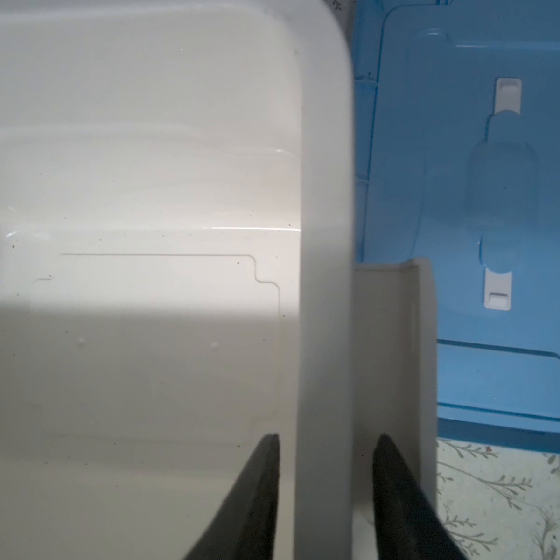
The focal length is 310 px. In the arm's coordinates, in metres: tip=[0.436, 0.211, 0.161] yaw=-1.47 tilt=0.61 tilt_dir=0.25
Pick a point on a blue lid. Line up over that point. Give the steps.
Blue lid: at (526, 194)
Where the gripper would land: (323, 452)
Error right in the image ≈ 0.137 m
Error up in the image ≈ 0.124 m
Image right, in the arm's axes = (cos(yaw), sin(yaw)) = (cos(-1.47), sin(-1.47)) = (0.101, -0.995)
Image up, in the arm's axes = (-sin(yaw), cos(yaw)) = (0.995, 0.101)
Move = error right × image right + error up × image up = 0.137 × (0.101, -0.995) + 0.124 × (0.995, 0.101) = (0.137, -0.124) m
Goal = tip + move = (0.436, 0.211) + (0.137, -0.124) = (0.573, 0.087) m
Length of the move = √(0.137² + (-0.124)²) = 0.185 m
Lined up already (within 0.02 m)? 0.185 ≥ 0.02, so no
